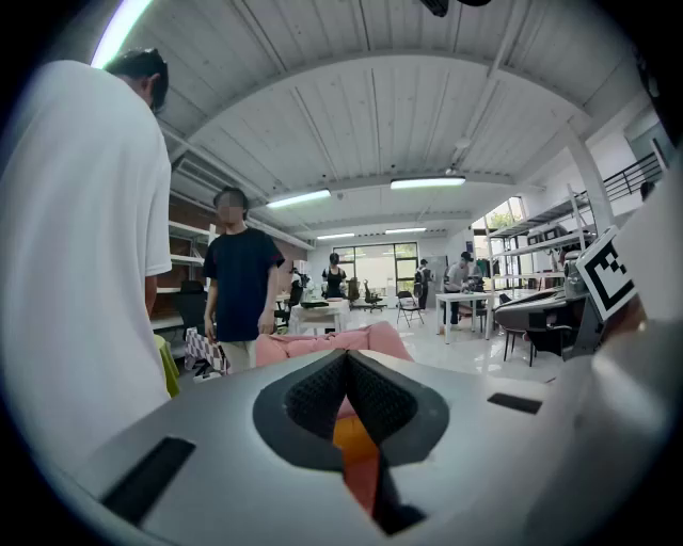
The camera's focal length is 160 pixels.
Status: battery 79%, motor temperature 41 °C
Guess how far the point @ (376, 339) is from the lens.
about 0.72 m
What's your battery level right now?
My battery is at 79%.
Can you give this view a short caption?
A gripper's view of people standing and working in a bright, white-ceilinged workshop.
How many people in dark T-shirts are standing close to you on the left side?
Just one.
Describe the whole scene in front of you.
I'm looking through a wide, round lens into a bright room with a white ribbed ceiling, long strip lights and a shiny pale floor. Several people are standing around, some of them near white tables, with shelving along the sides and large windows at the back. My gripper's dark, textured fingers are in the foreground, with something pink and soft-looking just beyond them.
